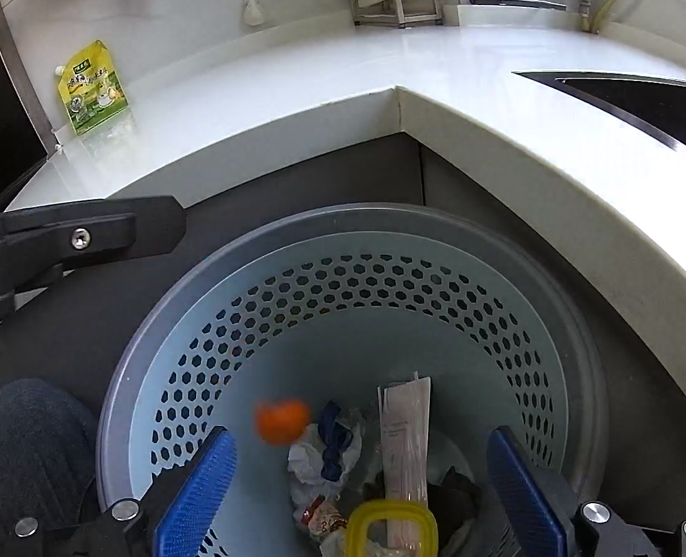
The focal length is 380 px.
Compute the depth of the point at (238, 259) in camera coordinates. Report lengths in centimetres. Answer in JSON. -> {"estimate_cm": 25.7}
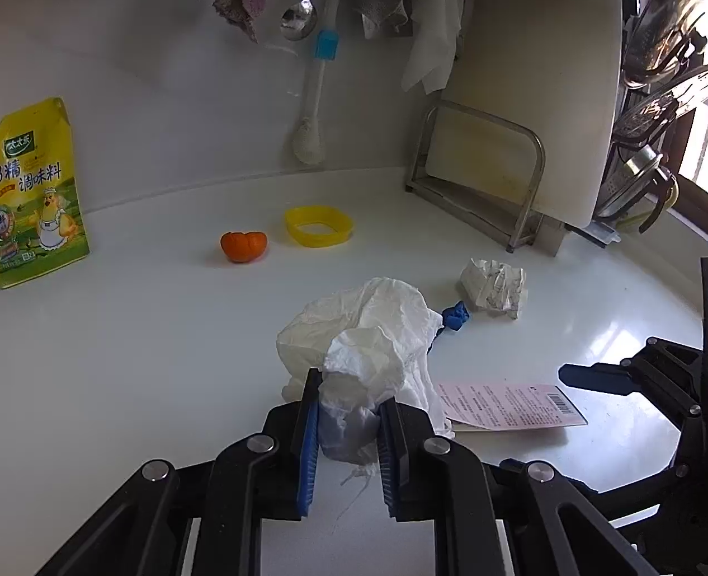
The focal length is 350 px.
Compute the depth of the point at (129, 295) in camera coordinates. Report lengths in centimetres. Answer in JSON. -> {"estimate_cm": 25.6}
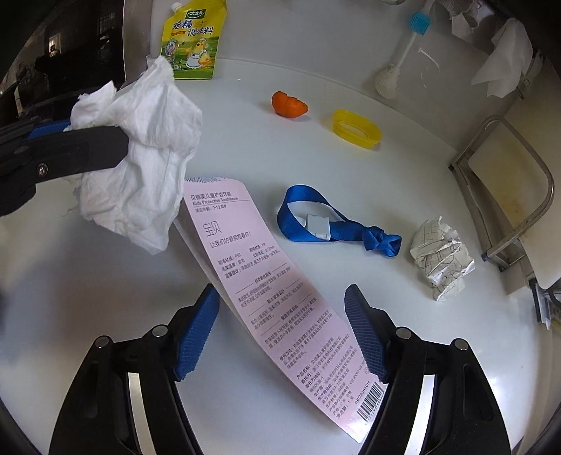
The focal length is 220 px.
Compute the depth of the point at (159, 316) in camera coordinates. Report lengths in centimetres. Answer in JSON. -> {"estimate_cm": 10.8}
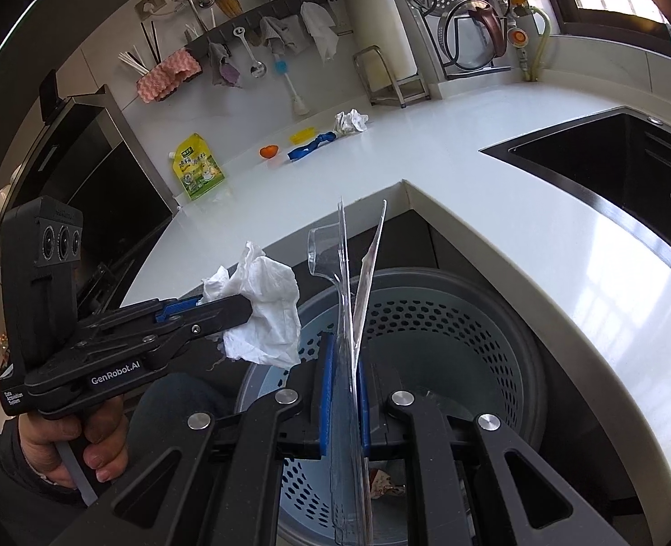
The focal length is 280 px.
Compute the depth of the point at (440, 169) in camera coordinates. Report lengths in centimetres. Answer in JSON. -> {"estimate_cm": 25.4}
